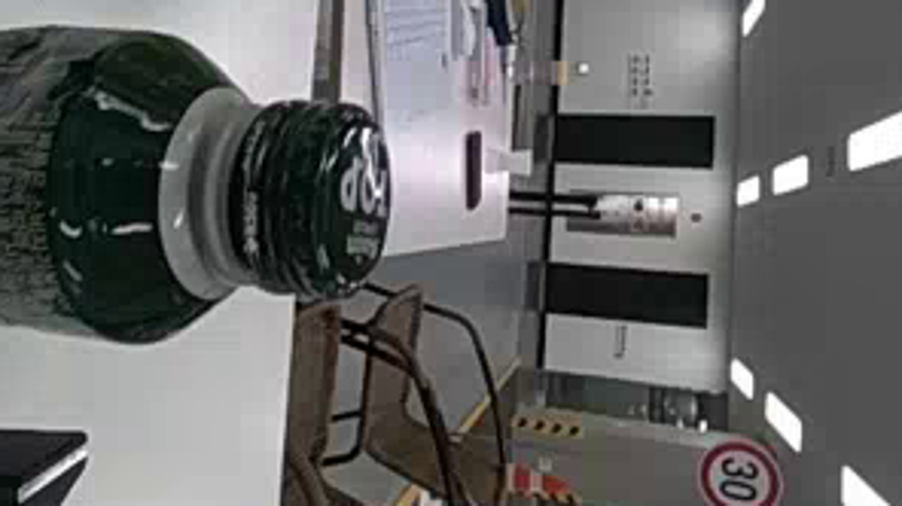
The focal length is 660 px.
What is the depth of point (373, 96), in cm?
80.6
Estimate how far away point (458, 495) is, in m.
1.47
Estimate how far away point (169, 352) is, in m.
0.28
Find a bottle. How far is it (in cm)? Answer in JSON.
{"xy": [92, 190], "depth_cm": 11.0}
